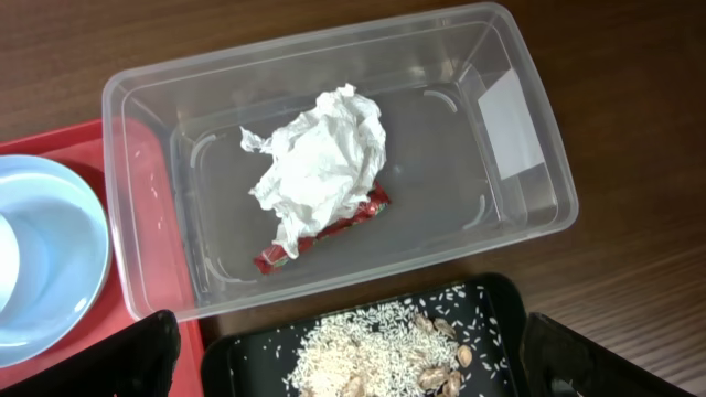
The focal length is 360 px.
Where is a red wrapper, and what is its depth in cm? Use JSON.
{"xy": [332, 229], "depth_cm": 32.5}
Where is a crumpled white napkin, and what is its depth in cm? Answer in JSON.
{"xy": [320, 165], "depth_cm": 31.1}
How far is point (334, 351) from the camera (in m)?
0.319
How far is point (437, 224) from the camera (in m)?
0.348
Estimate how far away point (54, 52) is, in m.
0.372
